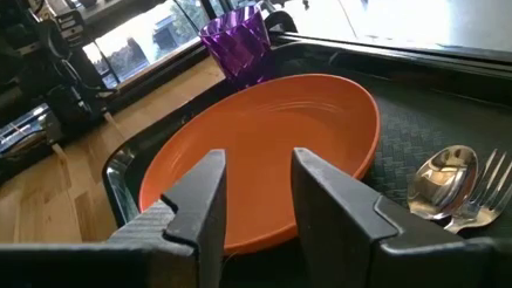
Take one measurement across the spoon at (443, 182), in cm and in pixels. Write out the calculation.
Real size ~ 3.5 cm
Endpoints: (424, 163), (461, 200)
Apparent size = sqrt((461 - 424)**2 + (200 - 163)**2) = 52 px
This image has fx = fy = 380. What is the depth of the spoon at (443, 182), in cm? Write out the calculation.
Distance from the camera = focal length * real size / apparent size = 380 * 3.5 / 52 = 25.6 cm
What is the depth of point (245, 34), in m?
0.502
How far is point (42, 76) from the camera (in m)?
0.661
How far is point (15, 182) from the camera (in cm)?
66.0
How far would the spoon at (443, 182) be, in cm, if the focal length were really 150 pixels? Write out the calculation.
Distance from the camera = focal length * real size / apparent size = 150 * 3.5 / 52 = 10.1 cm
